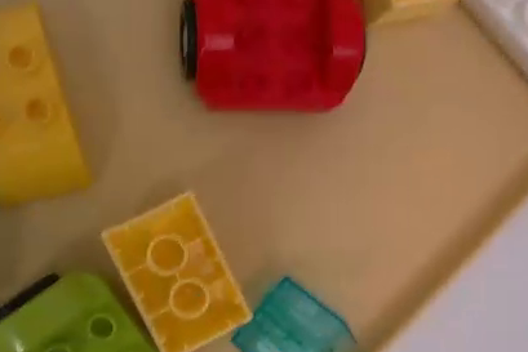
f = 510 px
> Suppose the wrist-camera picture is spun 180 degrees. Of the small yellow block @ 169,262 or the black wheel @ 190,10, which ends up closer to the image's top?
the small yellow block
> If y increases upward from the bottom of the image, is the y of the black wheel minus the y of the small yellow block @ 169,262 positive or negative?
positive
